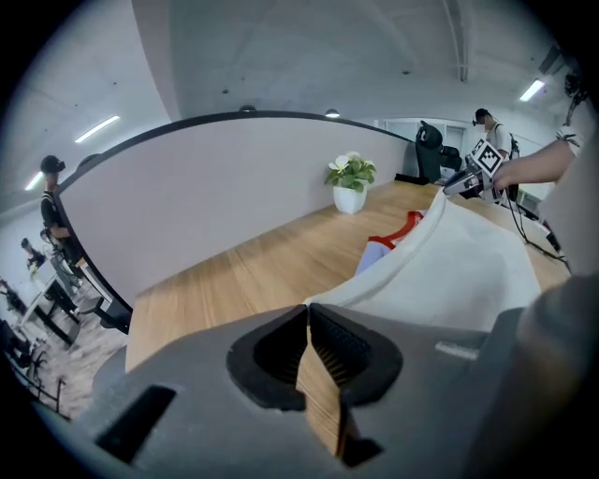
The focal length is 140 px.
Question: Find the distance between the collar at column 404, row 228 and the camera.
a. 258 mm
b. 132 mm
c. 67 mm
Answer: a.

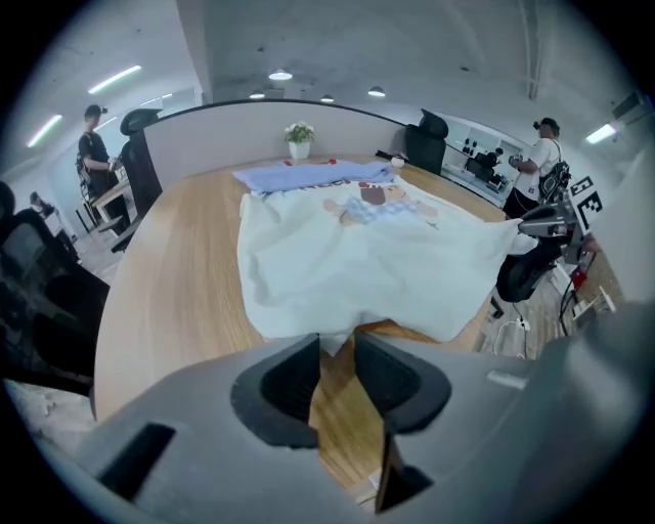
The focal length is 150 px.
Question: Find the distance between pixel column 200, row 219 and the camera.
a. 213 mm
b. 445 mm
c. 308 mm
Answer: a.

